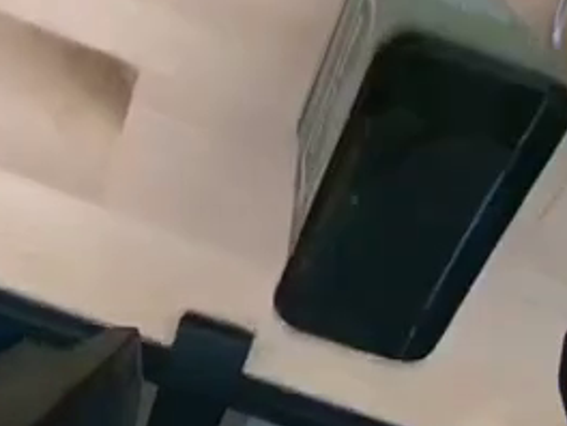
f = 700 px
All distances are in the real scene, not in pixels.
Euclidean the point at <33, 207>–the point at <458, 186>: 5.9in
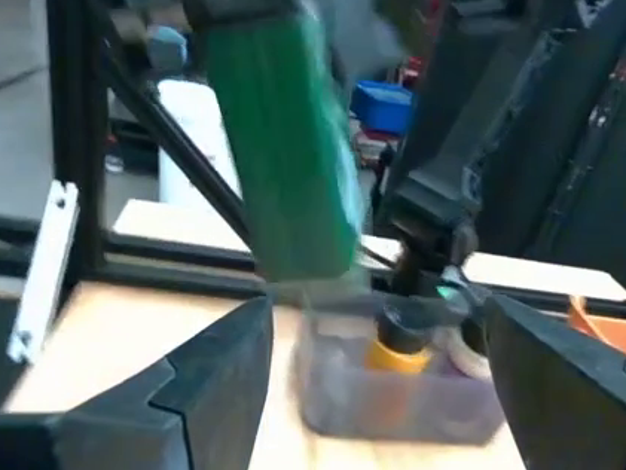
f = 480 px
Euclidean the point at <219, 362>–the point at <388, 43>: 5.6in
